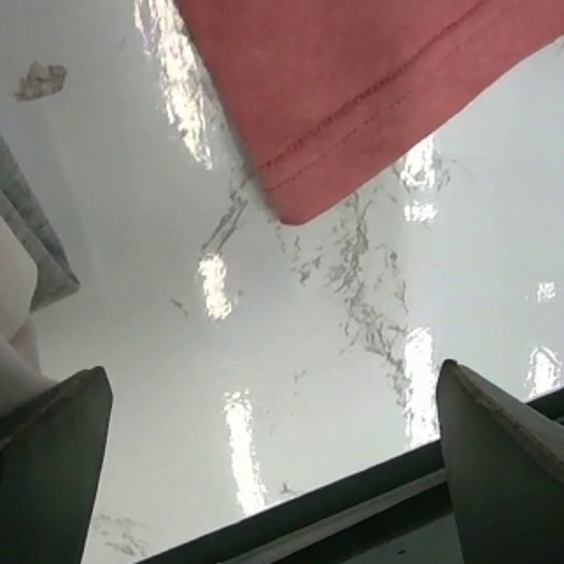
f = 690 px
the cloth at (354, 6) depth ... 16.1 centimetres
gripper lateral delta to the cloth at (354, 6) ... right 2.0 centimetres
